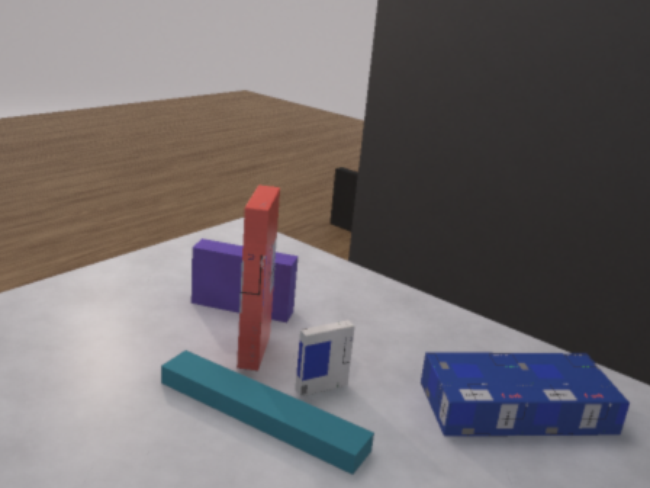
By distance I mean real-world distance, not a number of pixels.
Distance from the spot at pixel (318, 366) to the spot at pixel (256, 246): 12.4 centimetres
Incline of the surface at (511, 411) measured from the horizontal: 90°
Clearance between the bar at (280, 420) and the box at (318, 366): 2.6 centimetres
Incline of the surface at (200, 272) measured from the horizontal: 90°
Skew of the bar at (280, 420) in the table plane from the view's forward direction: 62°
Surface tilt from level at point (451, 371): 0°
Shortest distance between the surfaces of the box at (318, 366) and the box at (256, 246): 4.5 centimetres
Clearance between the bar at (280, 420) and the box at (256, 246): 2.8 centimetres
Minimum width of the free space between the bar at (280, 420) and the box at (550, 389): 6.9 centimetres
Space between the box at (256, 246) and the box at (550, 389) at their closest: 15.7 centimetres
